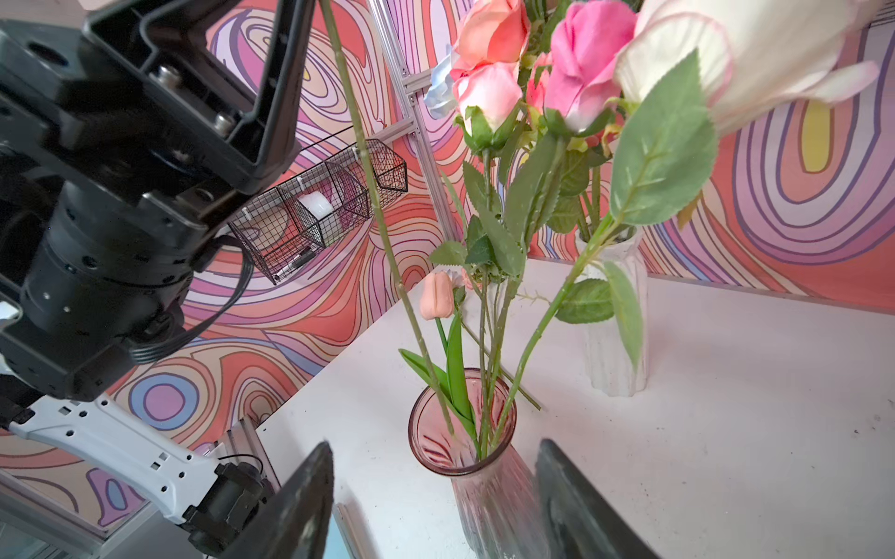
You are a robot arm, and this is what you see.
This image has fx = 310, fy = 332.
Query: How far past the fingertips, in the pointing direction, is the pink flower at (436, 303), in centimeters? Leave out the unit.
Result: 18.9
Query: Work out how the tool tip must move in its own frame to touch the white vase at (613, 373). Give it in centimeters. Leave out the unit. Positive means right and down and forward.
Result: (+26.2, +21.9, +26.9)
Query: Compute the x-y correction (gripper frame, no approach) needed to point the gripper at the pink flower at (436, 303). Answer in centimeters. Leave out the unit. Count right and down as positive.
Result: (+1.0, +6.3)
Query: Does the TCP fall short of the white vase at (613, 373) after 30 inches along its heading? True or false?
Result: false
